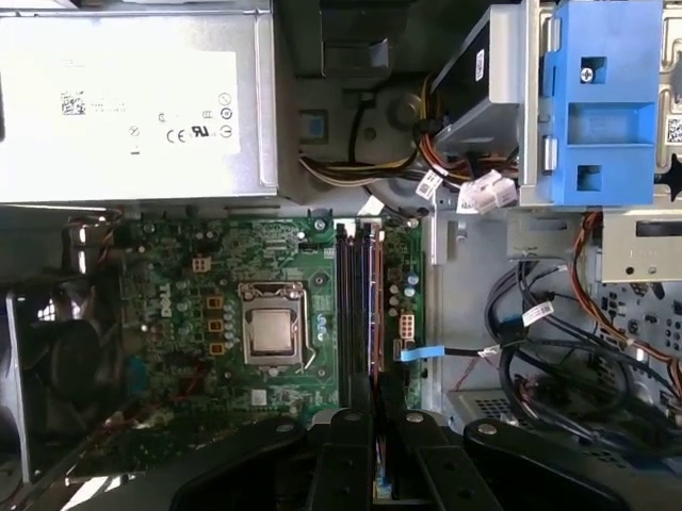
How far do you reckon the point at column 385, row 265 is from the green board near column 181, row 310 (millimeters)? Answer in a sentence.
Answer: I get 161 millimeters.
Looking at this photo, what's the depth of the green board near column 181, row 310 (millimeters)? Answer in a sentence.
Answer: The depth is 324 millimeters.
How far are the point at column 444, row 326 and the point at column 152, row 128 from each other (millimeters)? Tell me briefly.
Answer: Approximately 267 millimeters.
